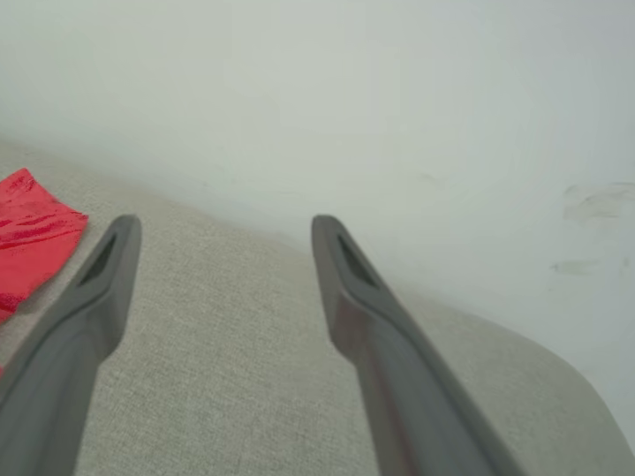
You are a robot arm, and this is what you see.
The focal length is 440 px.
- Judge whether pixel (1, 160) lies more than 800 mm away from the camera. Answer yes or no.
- no
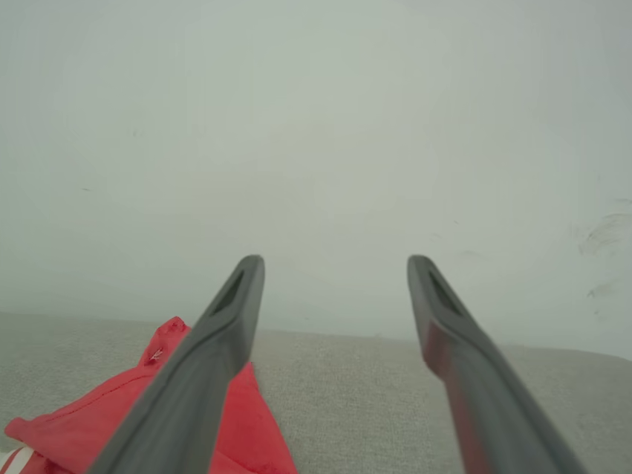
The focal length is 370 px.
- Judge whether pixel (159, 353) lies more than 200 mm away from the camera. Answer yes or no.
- yes
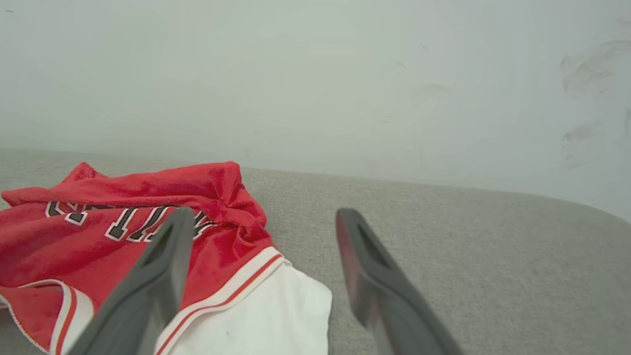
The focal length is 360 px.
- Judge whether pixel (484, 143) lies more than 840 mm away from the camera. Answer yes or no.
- no
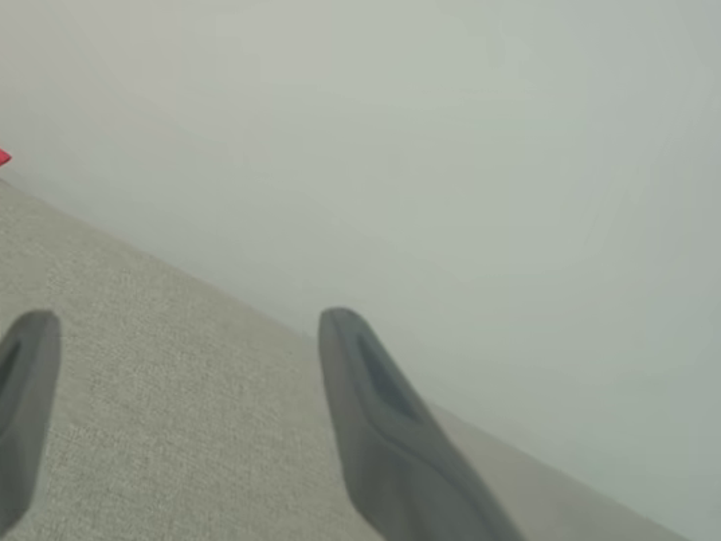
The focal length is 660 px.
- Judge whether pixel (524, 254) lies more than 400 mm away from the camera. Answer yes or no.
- yes
